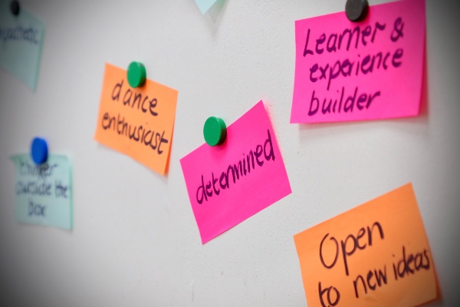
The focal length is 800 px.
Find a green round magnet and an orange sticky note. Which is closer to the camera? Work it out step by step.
Green round magnet: at (215, 131), depth: about 66.1 cm
Orange sticky note: at (136, 119), depth: about 73.8 cm
Comparison: 66.1 < 73.8
Answer: green round magnet
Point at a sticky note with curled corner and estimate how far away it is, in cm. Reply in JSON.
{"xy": [235, 174], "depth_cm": 65.5}
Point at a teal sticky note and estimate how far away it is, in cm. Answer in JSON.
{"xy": [44, 191], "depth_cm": 84.3}
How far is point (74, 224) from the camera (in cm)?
81.5
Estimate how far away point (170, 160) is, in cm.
71.1
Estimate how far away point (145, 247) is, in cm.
74.3
